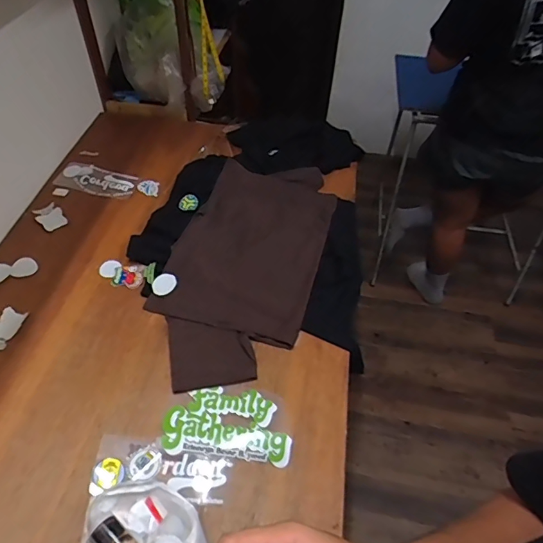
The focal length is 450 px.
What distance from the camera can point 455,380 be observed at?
1.876 m

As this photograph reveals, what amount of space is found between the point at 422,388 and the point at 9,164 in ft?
5.407

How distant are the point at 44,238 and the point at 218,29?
1350mm

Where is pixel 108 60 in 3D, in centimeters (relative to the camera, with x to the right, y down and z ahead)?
(-56.7, -73.2, 153.4)

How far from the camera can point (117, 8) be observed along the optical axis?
155.7 cm

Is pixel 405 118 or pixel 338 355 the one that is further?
pixel 405 118

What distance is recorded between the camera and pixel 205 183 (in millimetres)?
1242

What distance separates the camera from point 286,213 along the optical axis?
4.003ft

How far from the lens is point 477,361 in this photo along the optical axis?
1944mm

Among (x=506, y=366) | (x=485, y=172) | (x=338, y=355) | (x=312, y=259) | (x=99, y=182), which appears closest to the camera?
(x=338, y=355)

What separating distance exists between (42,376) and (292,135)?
97.5cm

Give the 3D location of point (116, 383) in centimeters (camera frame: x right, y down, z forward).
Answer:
(-31.4, 22.6, 89.2)

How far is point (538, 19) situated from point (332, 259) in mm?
802

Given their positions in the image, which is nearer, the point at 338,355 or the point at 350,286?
the point at 338,355

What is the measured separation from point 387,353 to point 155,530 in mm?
1360

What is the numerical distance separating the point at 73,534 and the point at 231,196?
2.757 ft

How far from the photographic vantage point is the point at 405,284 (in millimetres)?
2188

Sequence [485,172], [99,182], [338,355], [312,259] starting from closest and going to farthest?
[338,355], [312,259], [99,182], [485,172]

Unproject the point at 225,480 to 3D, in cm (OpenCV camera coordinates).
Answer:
(-8.2, 36.7, 78.5)

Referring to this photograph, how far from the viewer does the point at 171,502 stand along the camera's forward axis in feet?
2.383

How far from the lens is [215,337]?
37.87 inches

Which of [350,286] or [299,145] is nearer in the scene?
[350,286]

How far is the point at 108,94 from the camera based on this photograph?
1566 mm
